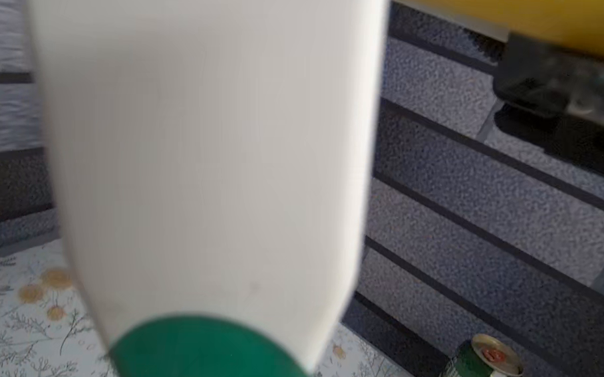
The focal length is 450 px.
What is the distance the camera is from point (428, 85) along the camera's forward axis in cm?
63.8

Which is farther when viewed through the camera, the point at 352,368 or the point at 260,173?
the point at 352,368

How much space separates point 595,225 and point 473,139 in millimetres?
152

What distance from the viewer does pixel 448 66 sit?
0.623m

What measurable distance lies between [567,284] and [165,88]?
66.2 cm

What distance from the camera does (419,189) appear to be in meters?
0.667

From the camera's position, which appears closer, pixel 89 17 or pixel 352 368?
pixel 89 17

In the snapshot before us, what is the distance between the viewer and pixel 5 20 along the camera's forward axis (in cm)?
41.2

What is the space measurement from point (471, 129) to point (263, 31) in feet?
2.032

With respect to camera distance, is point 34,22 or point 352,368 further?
point 352,368

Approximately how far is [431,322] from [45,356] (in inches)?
20.34

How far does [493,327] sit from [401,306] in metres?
0.116

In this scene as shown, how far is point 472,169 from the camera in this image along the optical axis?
0.633 metres

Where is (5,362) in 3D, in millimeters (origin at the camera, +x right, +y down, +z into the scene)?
(-284, 159, 386)

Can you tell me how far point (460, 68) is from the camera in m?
0.618

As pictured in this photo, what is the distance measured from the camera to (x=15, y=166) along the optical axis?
0.499 m

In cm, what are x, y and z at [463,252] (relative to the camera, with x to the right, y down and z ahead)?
(20.5, 7.9, 65.8)

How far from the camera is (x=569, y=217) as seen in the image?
0.600 meters

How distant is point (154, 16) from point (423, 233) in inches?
26.05

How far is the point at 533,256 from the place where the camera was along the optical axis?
62.3 cm

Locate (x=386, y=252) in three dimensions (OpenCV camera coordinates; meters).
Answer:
(0.116, 0.088, 0.706)
